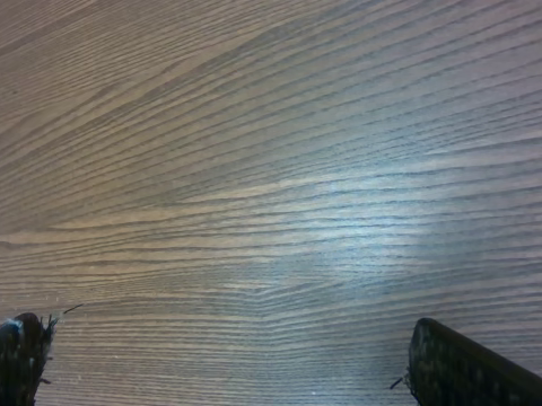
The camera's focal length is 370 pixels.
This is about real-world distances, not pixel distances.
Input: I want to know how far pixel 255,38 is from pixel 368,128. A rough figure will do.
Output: roughly 11 centimetres
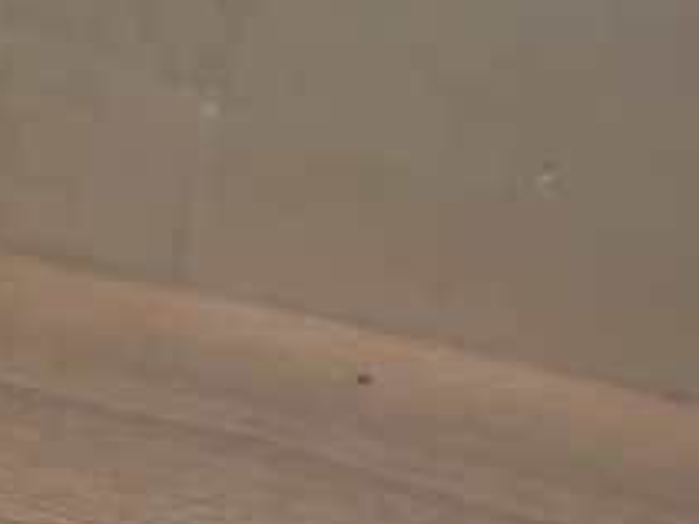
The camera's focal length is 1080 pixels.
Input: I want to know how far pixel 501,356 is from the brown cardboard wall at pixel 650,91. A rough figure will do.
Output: roughly 17 centimetres
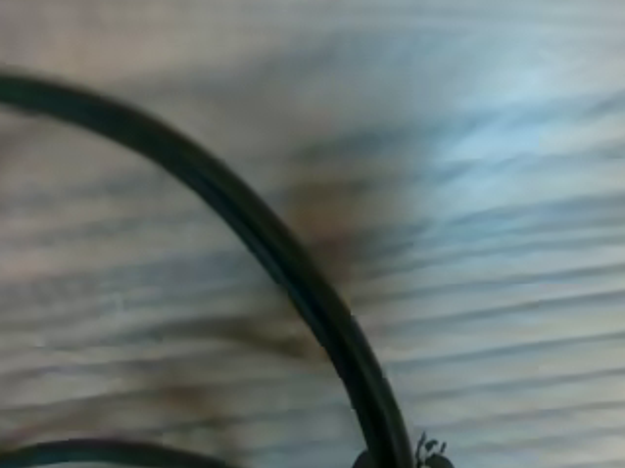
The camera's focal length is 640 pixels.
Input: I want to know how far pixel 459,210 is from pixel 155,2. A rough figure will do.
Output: roughly 8 centimetres
